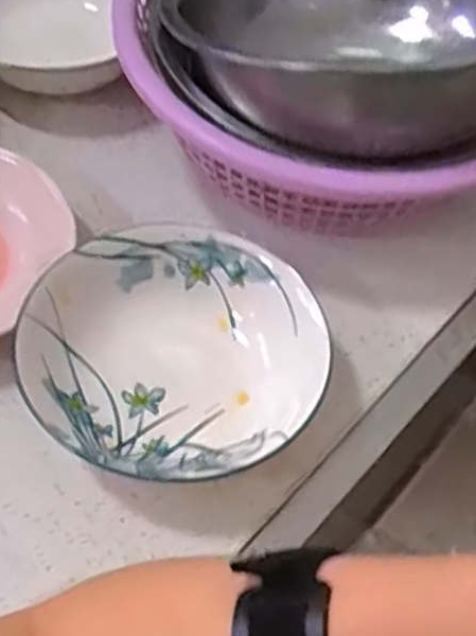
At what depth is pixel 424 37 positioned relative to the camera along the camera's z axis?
22.61 inches

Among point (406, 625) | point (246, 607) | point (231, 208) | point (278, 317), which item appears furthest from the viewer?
point (231, 208)

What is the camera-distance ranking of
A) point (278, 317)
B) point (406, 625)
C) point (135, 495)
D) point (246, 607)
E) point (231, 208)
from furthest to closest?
point (231, 208) → point (278, 317) → point (135, 495) → point (246, 607) → point (406, 625)

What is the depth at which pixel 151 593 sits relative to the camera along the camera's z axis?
0.289 metres

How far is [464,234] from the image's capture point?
56.4 centimetres

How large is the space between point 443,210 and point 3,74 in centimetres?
33.1

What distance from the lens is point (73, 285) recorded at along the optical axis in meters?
0.461

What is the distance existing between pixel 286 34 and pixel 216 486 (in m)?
0.354

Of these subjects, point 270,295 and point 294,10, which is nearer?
point 270,295

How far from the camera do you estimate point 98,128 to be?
631 mm

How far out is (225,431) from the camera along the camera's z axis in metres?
0.441

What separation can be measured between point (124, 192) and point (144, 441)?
0.944 feet

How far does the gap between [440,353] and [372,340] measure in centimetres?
4.5

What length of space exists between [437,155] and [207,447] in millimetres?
238

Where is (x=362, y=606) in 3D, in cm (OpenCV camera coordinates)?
(4.2, 9.7, 24.3)

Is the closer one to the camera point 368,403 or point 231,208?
point 368,403

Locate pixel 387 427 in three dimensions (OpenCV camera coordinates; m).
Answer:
(0.092, 0.068, 0.460)

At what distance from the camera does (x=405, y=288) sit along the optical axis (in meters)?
0.524

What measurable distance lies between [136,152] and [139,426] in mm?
262

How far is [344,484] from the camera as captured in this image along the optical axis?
0.446 meters

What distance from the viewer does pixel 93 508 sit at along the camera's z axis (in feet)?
1.333

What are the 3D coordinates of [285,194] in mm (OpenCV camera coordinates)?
(30, -76, 487)
